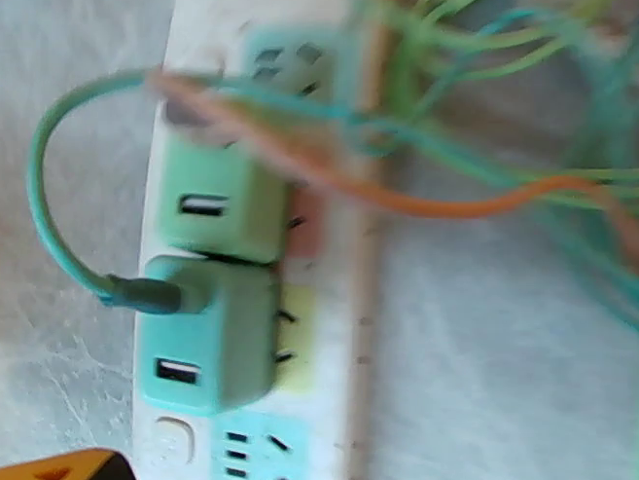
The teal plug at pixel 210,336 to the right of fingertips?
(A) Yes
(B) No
(B)
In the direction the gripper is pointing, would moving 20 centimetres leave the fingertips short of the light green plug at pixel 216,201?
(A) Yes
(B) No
(B)
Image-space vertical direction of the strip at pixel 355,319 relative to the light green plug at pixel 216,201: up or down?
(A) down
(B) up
(A)
